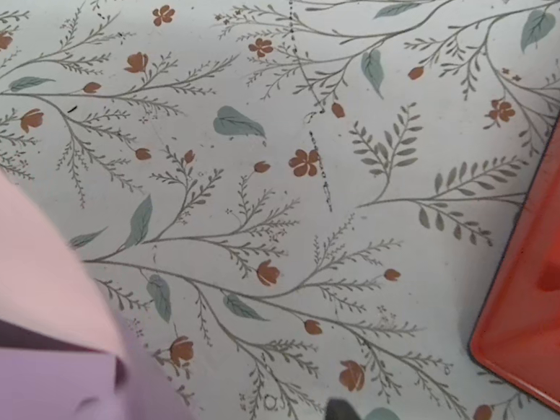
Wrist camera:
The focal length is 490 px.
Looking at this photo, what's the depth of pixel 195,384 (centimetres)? roughly 22.9 cm
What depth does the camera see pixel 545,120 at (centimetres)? roughly 27.5 cm
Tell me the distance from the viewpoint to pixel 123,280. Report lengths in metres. roughly 0.248 m
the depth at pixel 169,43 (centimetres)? roughly 30.4 cm
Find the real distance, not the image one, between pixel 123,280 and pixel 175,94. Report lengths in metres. roughly 0.110 m
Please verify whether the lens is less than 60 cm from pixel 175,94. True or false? true
